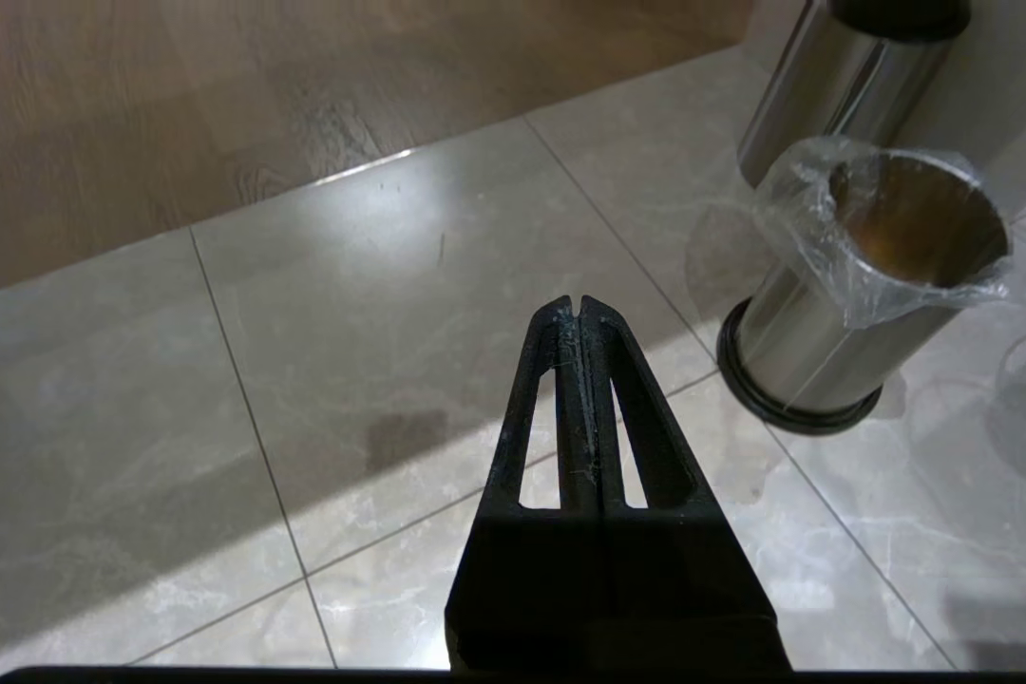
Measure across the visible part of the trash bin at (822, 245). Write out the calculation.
True size ≈ 24.9 cm
Opposite edges: (768, 178), (910, 354)
Apparent size = √((910 - 768)² + (354 - 178)²) = 226 px
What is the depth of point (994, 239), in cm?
62.3
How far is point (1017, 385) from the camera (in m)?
0.874
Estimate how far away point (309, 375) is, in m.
0.856
